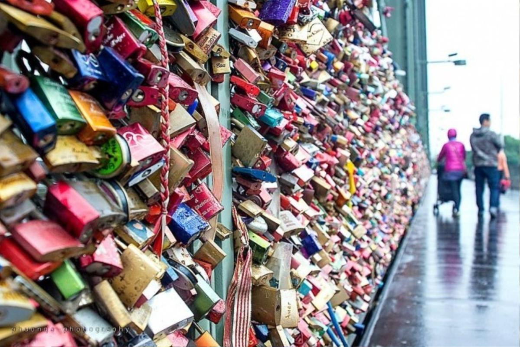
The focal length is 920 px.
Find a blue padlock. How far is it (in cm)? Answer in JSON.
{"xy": [117, 79], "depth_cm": 58.6}
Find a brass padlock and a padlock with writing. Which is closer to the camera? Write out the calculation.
Brass padlock: pixel (134, 275), depth ≈ 61.2 cm
Padlock with writing: pixel (34, 121), depth ≈ 52.5 cm
Comparison: 52.5 < 61.2
Closer: padlock with writing
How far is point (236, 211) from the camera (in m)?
0.91
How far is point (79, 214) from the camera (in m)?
0.54
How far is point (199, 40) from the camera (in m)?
0.79
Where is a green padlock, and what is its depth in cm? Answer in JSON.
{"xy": [58, 104], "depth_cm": 54.3}
